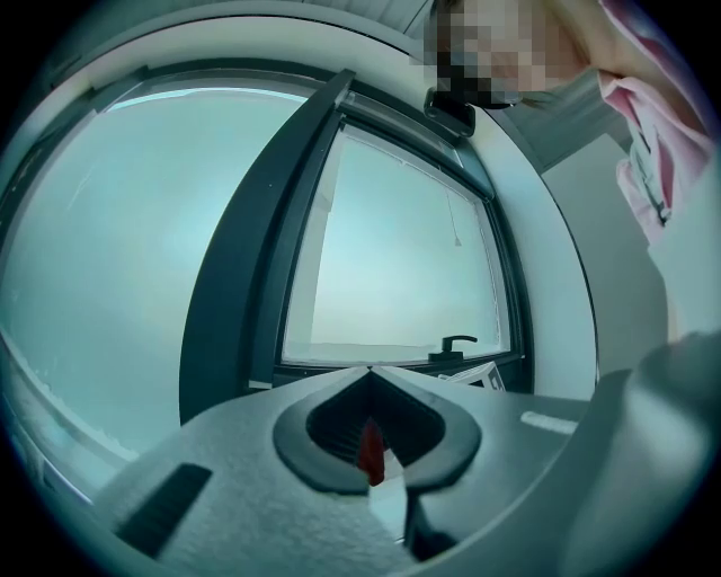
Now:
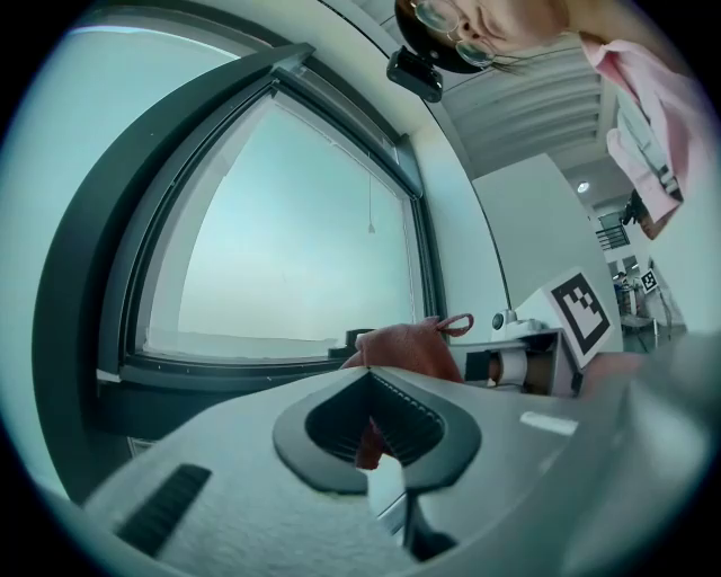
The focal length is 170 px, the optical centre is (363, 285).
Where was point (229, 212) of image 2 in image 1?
[340, 243]
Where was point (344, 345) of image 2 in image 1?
[441, 350]
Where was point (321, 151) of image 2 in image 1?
[397, 173]
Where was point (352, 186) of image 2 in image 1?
[429, 201]
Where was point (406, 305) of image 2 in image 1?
[490, 309]
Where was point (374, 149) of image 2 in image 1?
[440, 159]
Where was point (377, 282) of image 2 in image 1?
[464, 289]
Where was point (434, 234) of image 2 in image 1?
[510, 235]
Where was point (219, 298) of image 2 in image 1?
[343, 314]
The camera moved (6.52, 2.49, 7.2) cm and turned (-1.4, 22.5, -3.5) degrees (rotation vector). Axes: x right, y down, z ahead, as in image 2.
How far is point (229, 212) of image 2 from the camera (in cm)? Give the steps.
In image 1: (340, 243)
Lens distortion: too large to triangulate
Depth by eye ≈ 25.9 cm
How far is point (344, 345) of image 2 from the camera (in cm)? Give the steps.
In image 1: (441, 350)
Lens distortion: too large to triangulate
Depth by eye ≈ 38.6 cm
